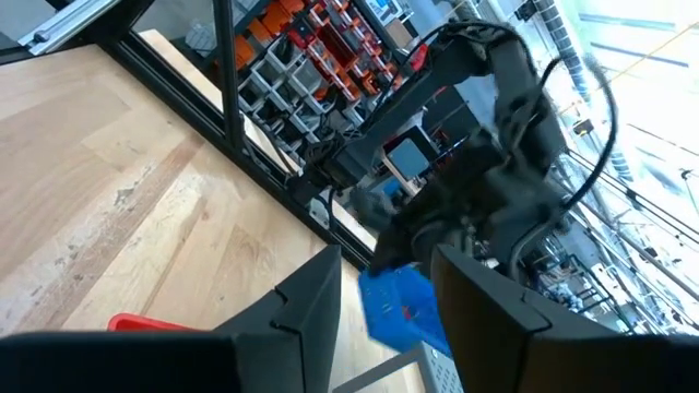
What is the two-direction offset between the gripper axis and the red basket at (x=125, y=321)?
15.7 centimeters to the left / 9.8 centimeters down

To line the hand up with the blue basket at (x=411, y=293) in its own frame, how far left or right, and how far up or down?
6.1 centimeters to the right / 20.1 centimeters down

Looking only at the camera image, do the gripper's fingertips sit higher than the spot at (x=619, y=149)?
no

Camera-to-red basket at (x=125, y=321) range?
22.6 centimeters

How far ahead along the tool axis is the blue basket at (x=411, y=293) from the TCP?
26.2 centimeters

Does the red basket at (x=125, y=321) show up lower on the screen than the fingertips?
yes

